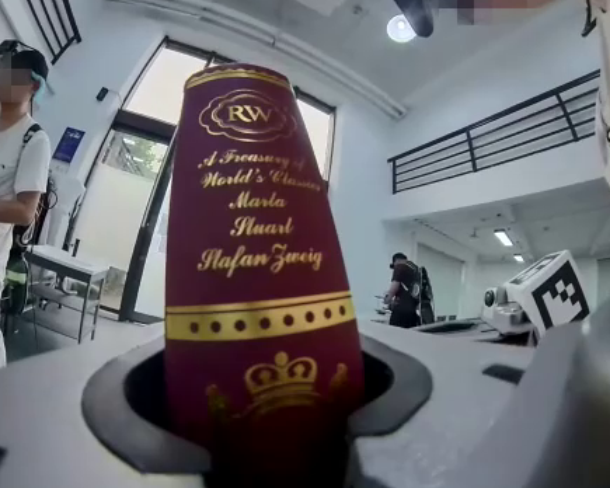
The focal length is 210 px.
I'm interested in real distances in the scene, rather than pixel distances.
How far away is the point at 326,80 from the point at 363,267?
3505mm

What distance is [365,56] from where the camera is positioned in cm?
339.0

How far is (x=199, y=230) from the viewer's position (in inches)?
2.74

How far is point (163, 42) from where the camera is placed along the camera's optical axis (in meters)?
2.02

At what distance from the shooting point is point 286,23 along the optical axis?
275.4cm

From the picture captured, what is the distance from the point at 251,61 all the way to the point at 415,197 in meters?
3.75

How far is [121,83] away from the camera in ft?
5.24

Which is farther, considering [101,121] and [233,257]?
[101,121]

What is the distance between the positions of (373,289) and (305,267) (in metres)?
4.08

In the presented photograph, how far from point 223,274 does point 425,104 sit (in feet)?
17.12

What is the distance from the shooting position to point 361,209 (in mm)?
3743

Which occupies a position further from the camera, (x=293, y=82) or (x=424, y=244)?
(x=424, y=244)

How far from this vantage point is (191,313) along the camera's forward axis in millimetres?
66

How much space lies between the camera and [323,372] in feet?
0.25

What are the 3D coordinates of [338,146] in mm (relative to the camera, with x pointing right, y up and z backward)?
(655, 1720, -3600)

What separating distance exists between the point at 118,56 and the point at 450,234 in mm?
7777

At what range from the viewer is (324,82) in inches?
132.71

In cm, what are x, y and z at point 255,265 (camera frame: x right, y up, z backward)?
(-1.7, -0.8, -7.1)

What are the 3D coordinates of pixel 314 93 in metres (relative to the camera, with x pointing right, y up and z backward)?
(0.316, 2.915, -3.573)

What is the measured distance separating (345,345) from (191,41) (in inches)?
175.28

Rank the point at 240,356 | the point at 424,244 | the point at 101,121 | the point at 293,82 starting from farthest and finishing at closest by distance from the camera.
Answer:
the point at 424,244
the point at 293,82
the point at 101,121
the point at 240,356

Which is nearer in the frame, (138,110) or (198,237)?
(198,237)

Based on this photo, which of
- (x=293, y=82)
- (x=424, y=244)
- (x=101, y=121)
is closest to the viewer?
(x=101, y=121)
